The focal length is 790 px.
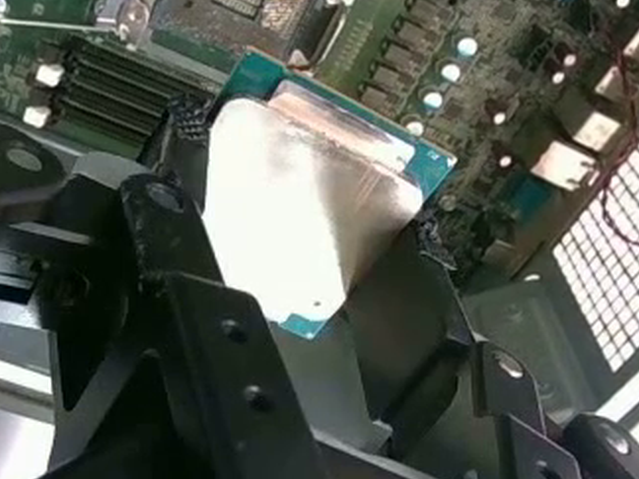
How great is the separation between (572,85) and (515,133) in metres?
0.031

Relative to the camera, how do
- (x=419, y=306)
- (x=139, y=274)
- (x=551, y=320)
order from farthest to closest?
(x=551, y=320), (x=419, y=306), (x=139, y=274)

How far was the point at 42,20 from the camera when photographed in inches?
12.28

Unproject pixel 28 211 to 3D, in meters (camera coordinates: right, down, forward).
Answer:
(-0.037, -0.004, 0.098)

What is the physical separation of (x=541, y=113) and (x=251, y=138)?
237 mm

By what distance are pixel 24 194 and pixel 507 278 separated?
29.4 cm

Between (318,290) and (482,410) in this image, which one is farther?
(318,290)

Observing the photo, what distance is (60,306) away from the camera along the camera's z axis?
107 millimetres

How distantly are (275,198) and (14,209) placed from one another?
0.185 feet

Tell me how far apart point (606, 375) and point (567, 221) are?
0.259 feet

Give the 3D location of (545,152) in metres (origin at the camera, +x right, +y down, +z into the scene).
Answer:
(0.091, -0.035, 0.330)

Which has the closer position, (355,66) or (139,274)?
(139,274)

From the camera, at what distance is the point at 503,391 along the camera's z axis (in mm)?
111

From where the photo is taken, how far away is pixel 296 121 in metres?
0.142

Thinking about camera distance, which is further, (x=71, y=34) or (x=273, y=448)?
(x=71, y=34)

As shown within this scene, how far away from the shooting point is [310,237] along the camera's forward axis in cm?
14.6

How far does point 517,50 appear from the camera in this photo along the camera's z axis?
1.094 ft

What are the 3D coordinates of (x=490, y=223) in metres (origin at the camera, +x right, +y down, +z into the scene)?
(0.078, -0.007, 0.372)

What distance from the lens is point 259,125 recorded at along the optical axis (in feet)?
0.458

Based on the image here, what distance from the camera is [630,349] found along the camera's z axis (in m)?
0.286

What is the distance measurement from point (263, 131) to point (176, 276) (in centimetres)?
5.5

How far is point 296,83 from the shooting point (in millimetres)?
146

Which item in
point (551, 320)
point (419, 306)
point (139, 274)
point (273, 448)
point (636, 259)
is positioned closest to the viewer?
point (273, 448)
